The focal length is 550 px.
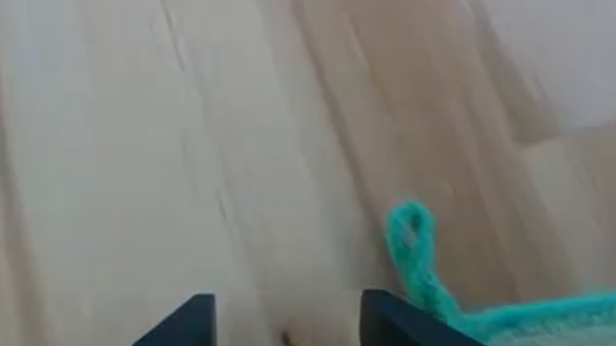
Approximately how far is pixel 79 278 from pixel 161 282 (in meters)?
0.019

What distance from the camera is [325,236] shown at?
11.8cm

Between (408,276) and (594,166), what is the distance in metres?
0.043

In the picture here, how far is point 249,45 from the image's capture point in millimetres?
131

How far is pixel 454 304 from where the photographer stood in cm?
11.2

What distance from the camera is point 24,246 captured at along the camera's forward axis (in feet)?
0.395

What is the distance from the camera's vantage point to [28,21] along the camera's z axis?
13.7 centimetres

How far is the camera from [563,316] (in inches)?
4.33

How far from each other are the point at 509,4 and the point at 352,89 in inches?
1.52

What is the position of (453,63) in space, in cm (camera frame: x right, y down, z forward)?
(3.1, -2.3, 12.7)

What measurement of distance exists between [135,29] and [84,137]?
0.030 metres

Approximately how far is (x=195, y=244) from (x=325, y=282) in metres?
0.029

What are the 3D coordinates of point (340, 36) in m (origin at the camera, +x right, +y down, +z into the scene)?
(0.007, -0.031, 0.131)

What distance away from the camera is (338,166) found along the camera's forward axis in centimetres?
12.2

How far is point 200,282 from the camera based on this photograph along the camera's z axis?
11.6cm

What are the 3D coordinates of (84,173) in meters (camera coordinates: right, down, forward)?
(-0.052, 0.000, 0.125)

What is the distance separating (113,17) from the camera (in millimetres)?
136
